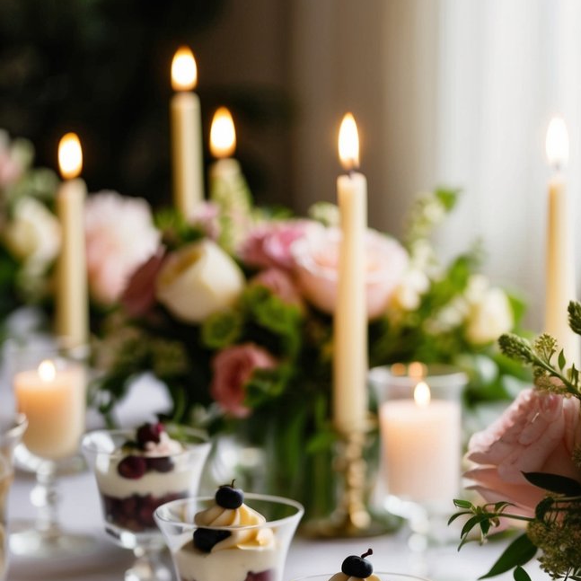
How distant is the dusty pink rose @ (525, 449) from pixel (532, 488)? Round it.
Roughly 1 inch
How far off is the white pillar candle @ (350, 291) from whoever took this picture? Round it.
Roughly 60 inches
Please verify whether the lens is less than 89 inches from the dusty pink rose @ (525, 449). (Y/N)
Y
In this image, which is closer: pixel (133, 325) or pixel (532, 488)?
Pixel (532, 488)
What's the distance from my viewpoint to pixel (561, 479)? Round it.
Roughly 43 inches
